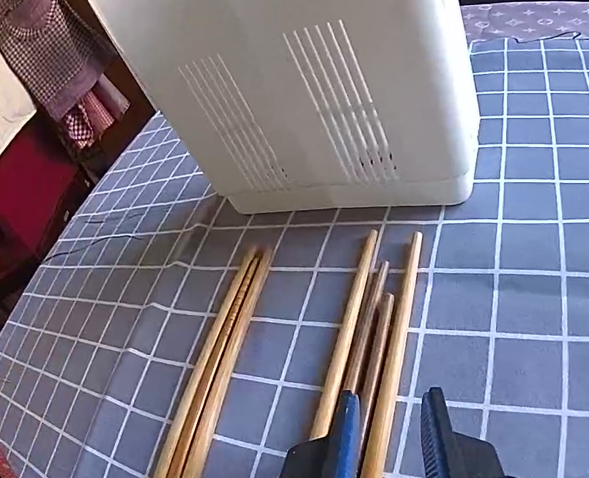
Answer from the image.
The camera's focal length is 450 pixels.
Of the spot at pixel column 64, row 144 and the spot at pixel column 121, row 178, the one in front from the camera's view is the spot at pixel column 121, row 178.
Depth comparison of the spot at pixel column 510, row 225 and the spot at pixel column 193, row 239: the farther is the spot at pixel column 193, row 239.
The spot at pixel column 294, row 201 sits 23 cm from the camera.
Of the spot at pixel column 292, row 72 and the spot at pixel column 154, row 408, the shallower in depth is the spot at pixel column 292, row 72.
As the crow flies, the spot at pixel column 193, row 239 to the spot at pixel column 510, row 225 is 17 cm.
